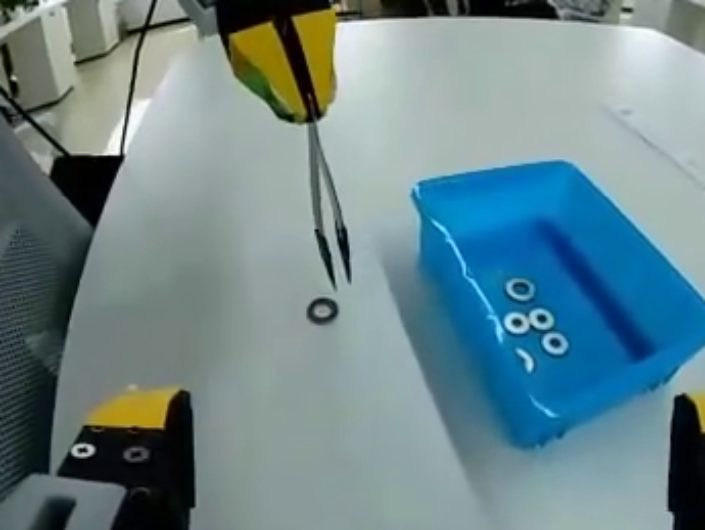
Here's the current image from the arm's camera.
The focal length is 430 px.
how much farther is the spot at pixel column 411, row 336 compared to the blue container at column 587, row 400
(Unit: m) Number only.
0.094
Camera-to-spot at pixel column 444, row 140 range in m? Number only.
0.400
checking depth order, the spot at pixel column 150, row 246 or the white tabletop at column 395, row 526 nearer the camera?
white tabletop at column 395, row 526
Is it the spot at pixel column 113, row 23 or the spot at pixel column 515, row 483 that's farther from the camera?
spot at pixel column 113, row 23
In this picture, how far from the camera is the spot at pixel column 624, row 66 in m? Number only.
0.580
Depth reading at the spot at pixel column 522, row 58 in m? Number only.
0.583
